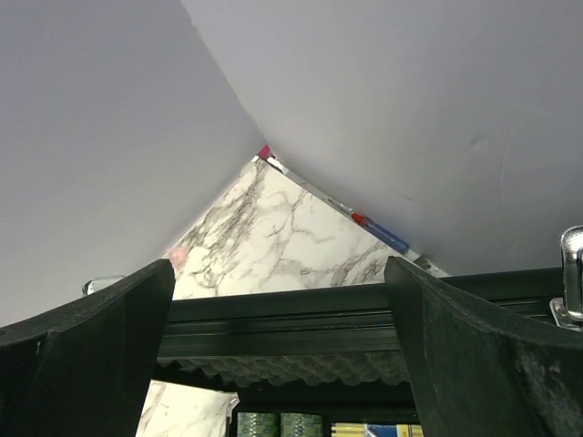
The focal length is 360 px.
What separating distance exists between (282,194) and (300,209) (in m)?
0.038

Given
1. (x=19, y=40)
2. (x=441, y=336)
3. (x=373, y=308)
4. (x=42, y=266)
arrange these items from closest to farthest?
(x=441, y=336), (x=373, y=308), (x=19, y=40), (x=42, y=266)

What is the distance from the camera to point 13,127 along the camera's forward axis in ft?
1.029

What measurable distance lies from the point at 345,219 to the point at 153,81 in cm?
26.8

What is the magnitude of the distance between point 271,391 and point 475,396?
0.290 metres

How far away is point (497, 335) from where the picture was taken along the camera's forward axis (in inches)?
2.79

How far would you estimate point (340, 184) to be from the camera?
0.446m

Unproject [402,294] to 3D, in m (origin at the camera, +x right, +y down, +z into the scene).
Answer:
(0.039, 0.027, 0.130)

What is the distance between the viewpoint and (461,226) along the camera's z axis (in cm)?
31.4

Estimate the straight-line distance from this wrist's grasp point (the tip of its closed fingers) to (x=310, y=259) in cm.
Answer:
28.8

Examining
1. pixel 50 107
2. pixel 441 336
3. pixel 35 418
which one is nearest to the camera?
pixel 35 418

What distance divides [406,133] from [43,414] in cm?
25.9

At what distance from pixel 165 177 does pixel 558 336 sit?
1.468 ft

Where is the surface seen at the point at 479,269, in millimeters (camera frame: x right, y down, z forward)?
(184, 49, 352)

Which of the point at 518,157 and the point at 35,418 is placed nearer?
the point at 35,418

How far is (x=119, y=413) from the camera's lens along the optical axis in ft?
0.341

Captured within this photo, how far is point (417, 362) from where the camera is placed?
115mm

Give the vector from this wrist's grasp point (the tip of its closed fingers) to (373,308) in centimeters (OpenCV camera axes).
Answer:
(3.8, 1.6, -0.5)

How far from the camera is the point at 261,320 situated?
157 millimetres

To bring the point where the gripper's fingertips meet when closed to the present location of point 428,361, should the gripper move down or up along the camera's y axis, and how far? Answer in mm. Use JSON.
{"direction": "down", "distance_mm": 23}

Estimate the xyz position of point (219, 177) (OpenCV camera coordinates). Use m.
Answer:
(-0.107, -0.063, 0.518)

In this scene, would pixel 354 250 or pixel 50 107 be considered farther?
pixel 354 250

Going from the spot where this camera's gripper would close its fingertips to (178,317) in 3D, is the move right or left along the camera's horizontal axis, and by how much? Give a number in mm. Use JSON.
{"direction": "left", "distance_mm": 50}

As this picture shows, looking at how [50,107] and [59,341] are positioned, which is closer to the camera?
[59,341]

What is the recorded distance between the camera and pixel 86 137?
0.362 meters

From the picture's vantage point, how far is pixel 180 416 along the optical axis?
15.63 inches

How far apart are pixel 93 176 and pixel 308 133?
0.240 meters
